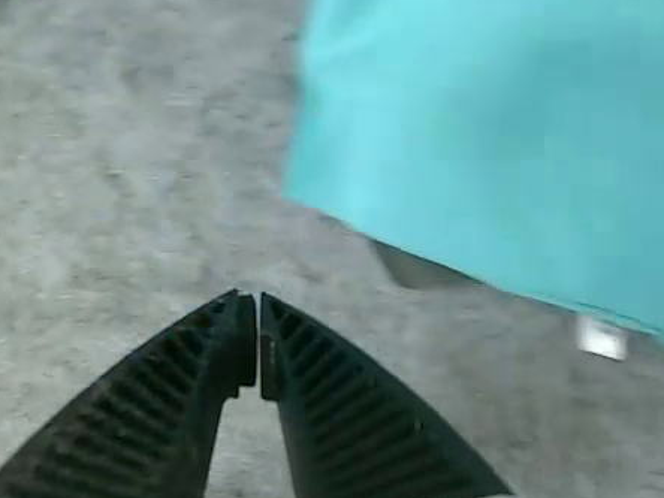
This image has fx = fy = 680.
the spot at pixel (174,213) z-depth: 226 millimeters
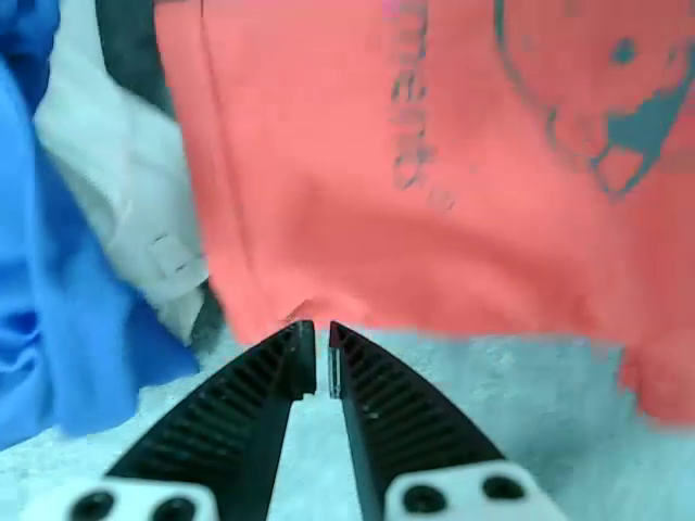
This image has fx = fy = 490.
the spot at pixel (42,475) z-depth: 274 millimeters
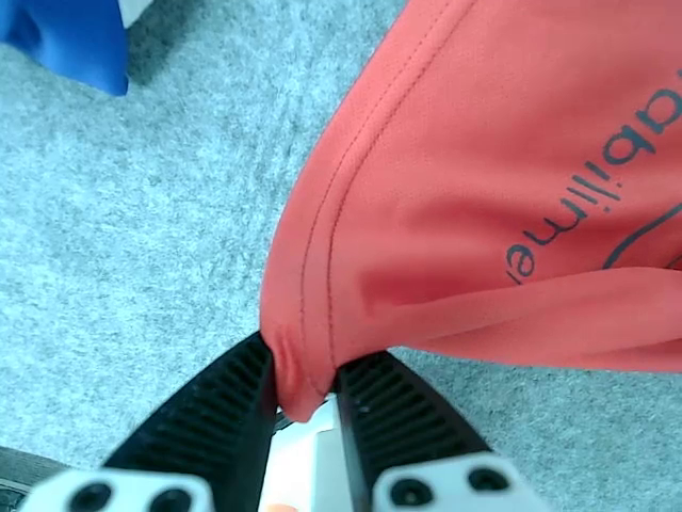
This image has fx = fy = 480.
the spot at pixel (399,50) z-depth: 132 millimeters
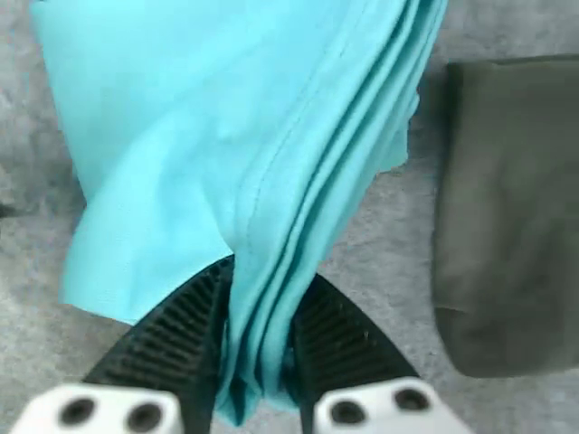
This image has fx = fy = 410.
the spot at pixel (52,250) z-depth: 234 millimeters
